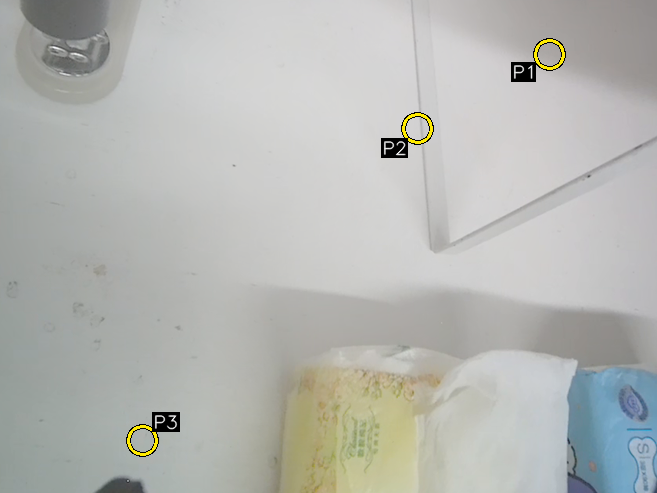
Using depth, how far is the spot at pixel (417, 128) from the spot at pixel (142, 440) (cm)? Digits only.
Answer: 19.1
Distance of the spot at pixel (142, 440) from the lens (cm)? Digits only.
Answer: 21.0
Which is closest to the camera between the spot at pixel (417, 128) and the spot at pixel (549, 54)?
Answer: spot at pixel (417, 128)
